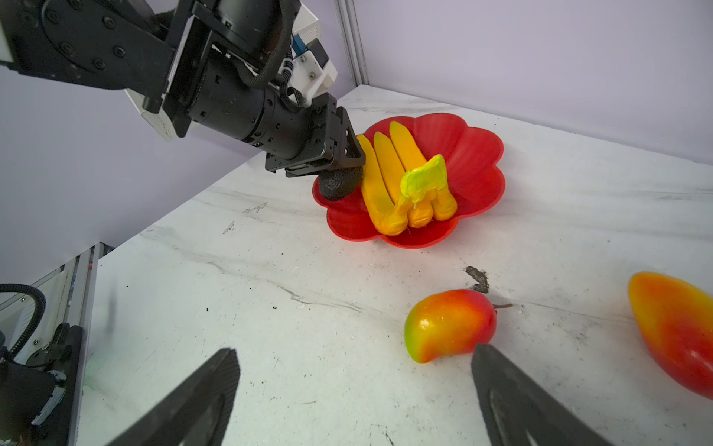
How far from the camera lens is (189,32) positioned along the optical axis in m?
0.172

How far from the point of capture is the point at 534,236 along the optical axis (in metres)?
0.282

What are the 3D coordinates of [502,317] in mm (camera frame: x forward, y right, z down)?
(240, 145, 92)

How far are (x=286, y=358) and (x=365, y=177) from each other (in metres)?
0.230

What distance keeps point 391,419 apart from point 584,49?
18.77 inches

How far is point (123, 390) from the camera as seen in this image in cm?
29.8

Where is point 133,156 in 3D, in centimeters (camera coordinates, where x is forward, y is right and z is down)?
(50.0, -43.8, -11.1)

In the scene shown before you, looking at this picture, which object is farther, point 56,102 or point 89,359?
point 56,102

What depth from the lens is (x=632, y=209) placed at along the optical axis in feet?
0.888

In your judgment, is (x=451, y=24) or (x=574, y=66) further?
(x=451, y=24)

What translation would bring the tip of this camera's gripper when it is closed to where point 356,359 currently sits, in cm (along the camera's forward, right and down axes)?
(15.7, 0.6, 8.5)

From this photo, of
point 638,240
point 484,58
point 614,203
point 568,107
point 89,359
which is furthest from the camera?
point 484,58

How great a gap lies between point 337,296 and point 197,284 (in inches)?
8.94

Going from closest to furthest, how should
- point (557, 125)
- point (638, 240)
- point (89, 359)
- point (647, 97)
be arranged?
1. point (638, 240)
2. point (647, 97)
3. point (89, 359)
4. point (557, 125)

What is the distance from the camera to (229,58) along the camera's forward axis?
197 mm

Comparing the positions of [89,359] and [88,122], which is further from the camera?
[88,122]

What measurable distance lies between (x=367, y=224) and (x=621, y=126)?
1.236ft

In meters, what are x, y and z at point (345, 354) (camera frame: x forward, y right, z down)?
(0.257, -0.006, 0.133)

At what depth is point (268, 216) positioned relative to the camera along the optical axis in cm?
43.5

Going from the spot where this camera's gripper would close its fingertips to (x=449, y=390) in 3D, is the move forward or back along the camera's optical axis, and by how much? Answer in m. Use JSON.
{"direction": "forward", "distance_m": 0.121}

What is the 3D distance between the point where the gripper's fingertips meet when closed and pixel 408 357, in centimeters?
17.4

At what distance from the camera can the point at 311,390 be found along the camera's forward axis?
24.5cm

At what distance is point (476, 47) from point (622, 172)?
0.285m

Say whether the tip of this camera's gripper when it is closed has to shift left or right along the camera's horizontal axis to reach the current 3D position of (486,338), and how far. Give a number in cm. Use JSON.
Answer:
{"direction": "right", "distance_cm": 11.4}

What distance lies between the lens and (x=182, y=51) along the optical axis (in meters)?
0.176

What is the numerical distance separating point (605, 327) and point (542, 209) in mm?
131

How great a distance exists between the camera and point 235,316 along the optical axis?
1.056 feet
